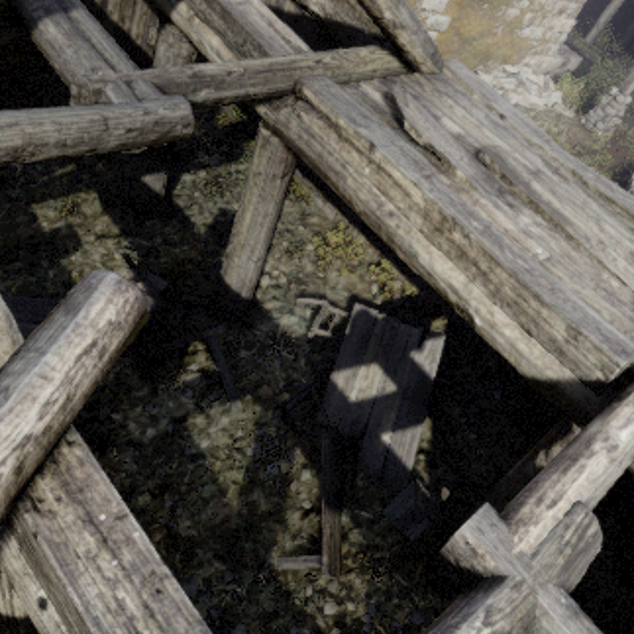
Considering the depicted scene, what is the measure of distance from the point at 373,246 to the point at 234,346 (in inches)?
114

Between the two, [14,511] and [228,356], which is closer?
[14,511]

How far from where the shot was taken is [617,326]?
17.9 ft

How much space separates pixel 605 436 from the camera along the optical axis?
14.4 feet

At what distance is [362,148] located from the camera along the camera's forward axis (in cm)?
625

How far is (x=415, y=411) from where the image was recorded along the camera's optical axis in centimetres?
886

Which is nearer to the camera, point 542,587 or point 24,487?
point 24,487

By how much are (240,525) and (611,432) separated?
518 centimetres

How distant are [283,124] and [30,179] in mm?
6147

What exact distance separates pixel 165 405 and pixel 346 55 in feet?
17.2

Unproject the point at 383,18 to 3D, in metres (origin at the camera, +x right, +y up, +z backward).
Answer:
(0.73, 3.27, -6.54)

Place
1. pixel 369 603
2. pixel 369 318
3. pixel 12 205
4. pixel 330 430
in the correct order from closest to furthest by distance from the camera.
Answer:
1. pixel 369 603
2. pixel 330 430
3. pixel 369 318
4. pixel 12 205

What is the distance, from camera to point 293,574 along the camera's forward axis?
314 inches

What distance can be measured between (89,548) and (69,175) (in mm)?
9385

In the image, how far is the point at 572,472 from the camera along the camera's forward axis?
13.5 ft

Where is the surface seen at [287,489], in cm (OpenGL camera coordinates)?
(-34, -222, -855)

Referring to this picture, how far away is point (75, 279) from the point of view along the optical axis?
33.0ft

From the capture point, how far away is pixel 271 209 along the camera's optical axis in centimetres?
811

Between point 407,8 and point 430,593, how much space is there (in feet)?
22.9

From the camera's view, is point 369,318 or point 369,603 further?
point 369,318

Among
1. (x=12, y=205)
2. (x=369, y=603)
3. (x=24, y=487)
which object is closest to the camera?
(x=24, y=487)

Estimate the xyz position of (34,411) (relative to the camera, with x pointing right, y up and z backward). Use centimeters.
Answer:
(-130, -42, -312)

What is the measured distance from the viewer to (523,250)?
5.64 meters
